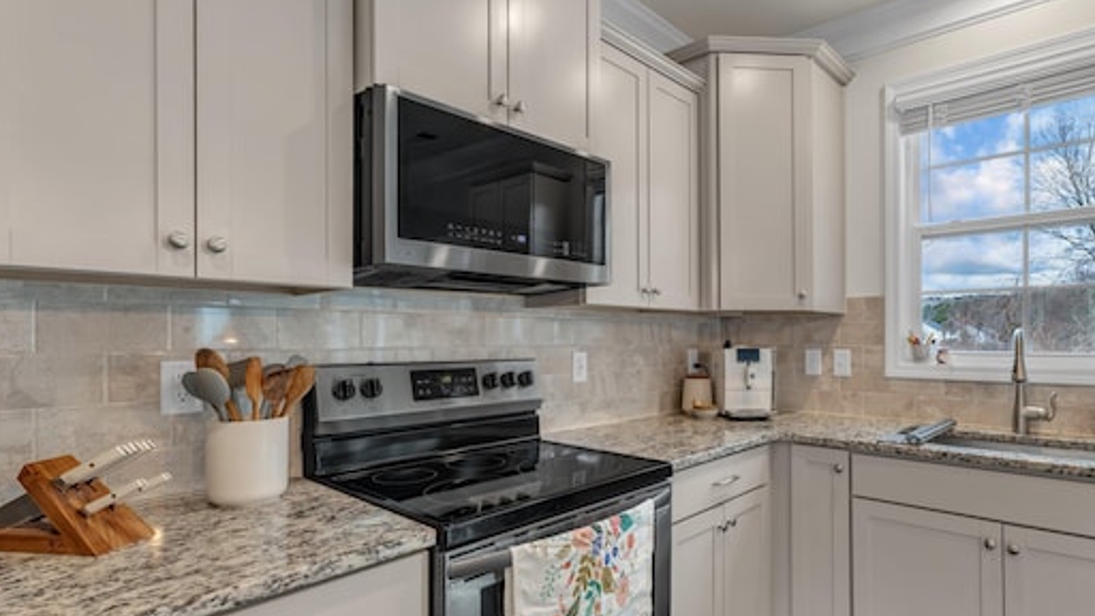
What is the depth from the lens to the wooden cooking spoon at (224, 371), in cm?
134.9
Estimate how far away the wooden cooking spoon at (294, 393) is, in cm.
143.8
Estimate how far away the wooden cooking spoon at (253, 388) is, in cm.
136.9
